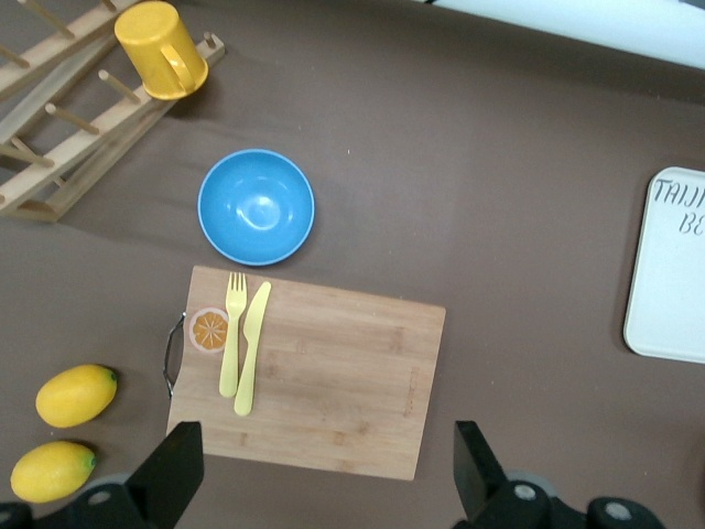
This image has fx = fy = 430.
The plate at column 256, row 197: how wide, in mm? 133
How wide is the orange at column 209, row 322, for grasping purposes, in mm? 47
